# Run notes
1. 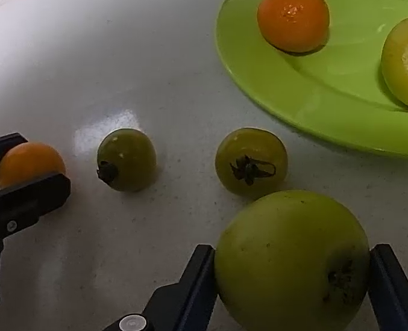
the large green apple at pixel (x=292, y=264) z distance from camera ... 92mm
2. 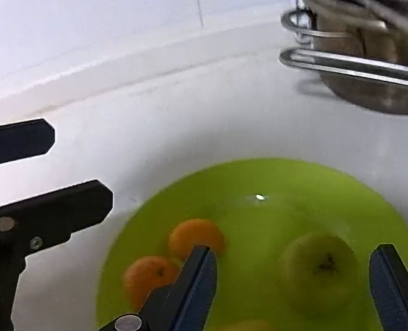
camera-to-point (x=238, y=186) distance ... 297mm
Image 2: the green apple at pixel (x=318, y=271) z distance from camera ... 192mm
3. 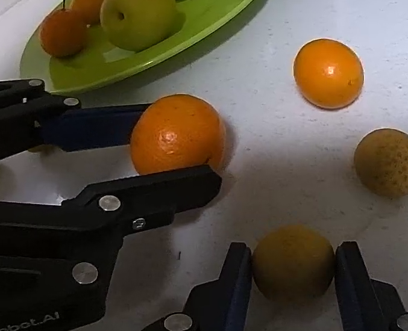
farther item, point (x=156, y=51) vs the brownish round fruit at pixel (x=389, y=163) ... point (x=156, y=51)
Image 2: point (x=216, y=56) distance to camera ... 480mm
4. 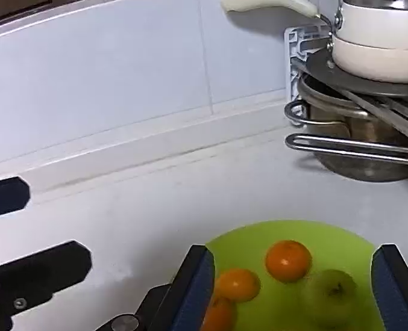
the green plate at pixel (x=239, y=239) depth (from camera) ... 379mm
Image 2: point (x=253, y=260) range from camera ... 255mm
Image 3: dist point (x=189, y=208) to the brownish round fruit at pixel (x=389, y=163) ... 76mm
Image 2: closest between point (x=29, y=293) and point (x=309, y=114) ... point (x=29, y=293)
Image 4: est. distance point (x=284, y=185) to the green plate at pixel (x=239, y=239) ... 124mm
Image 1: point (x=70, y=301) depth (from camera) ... 150mm
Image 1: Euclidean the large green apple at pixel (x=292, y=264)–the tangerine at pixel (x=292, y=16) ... 139mm
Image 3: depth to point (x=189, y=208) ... 140mm
